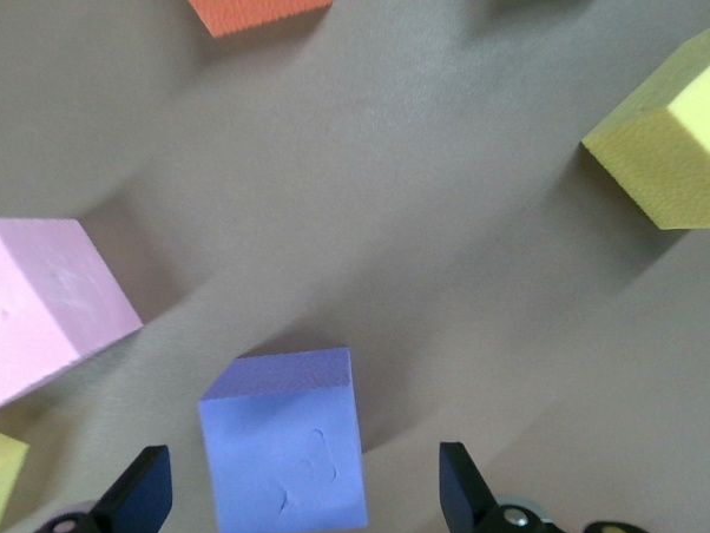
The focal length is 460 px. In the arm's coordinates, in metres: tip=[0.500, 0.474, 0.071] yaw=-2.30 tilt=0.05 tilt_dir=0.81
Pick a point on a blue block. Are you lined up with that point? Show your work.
Blue block: at (278, 413)
Spot straight below the gripper: (306, 444)
Error right in the picture ≈ -0.009 m
Error up in the picture ≈ 0.012 m
Picture right, in the arm's axes = (cos(yaw), sin(yaw)) = (cos(-2.30), sin(-2.30)) = (-0.666, -0.746)
Picture up, in the arm's axes = (-sin(yaw), cos(yaw)) = (0.746, -0.666)
Move = error right · picture right + error up · picture up = -0.009 · (-0.666, -0.746) + 0.012 · (0.746, -0.666) = (0.015, -0.001) m
New position = tip + move = (0.500, 0.474) + (0.015, -0.001) = (0.515, 0.473) m
Length of the move = √(0.015² + (-0.001)²) = 0.015 m
Lined up (within 0.02 m)? 0.015 < 0.02, so yes
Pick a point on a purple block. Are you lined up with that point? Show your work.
Purple block: at (40, 303)
Spot straight below the gripper: (306, 444)
Error right in the picture ≈ -0.100 m
Error up in the picture ≈ 0.052 m
Picture right, in the arm's axes = (cos(yaw), sin(yaw)) = (cos(-2.30), sin(-2.30)) = (-0.666, -0.746)
Picture up, in the arm's axes = (-sin(yaw), cos(yaw)) = (0.746, -0.666)
Move = error right · picture right + error up · picture up = -0.100 · (-0.666, -0.746) + 0.052 · (0.746, -0.666) = (0.105, 0.040) m
New position = tip + move = (0.500, 0.474) + (0.105, 0.040) = (0.605, 0.514) m
Length of the move = √(0.105² + 0.040²) = 0.112 m
Lined up (within 0.02 m)? 0.112 ≥ 0.02, so no
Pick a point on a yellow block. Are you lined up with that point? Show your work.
Yellow block: at (651, 142)
Spot straight below the gripper: (306, 444)
Error right in the picture ≈ 0.137 m
Error up in the picture ≈ 0.112 m
Picture right, in the arm's axes = (cos(yaw), sin(yaw)) = (cos(-2.30), sin(-2.30)) = (-0.666, -0.746)
Picture up, in the arm's axes = (-sin(yaw), cos(yaw)) = (0.746, -0.666)
Move = error right · picture right + error up · picture up = 0.137 · (-0.666, -0.746) + 0.112 · (0.746, -0.666) = (-0.008, -0.177) m
New position = tip + move = (0.500, 0.474) + (-0.008, -0.177) = (0.492, 0.297) m
Length of the move = √((-0.008)² + (-0.177)²) = 0.177 m
Lined up (within 0.02 m)? 0.177 ≥ 0.02, so no
